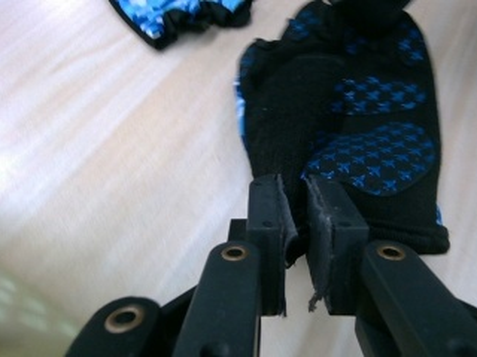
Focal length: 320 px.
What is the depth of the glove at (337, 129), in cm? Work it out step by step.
Real size ≈ 6.9 cm
Endpoints: (242, 136), (438, 122)
Apparent size = √((438 − 242)² + (136 − 122)²) = 196 px
Depth = focal length × real size ÷ apparent size = 320 × 6.9 ÷ 196 = 11.3 cm
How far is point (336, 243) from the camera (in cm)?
7.2
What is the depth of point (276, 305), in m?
0.075
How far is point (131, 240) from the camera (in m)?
0.139
